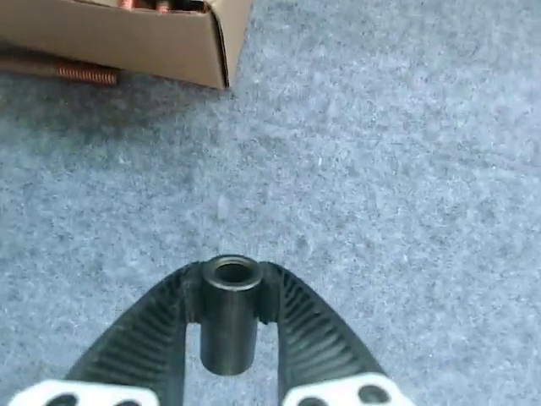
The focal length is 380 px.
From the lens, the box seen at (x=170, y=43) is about 15.0 centimetres away.
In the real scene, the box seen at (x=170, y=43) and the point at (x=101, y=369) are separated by 12.0 centimetres, point to point.
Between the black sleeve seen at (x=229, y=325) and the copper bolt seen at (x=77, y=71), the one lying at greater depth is the copper bolt.
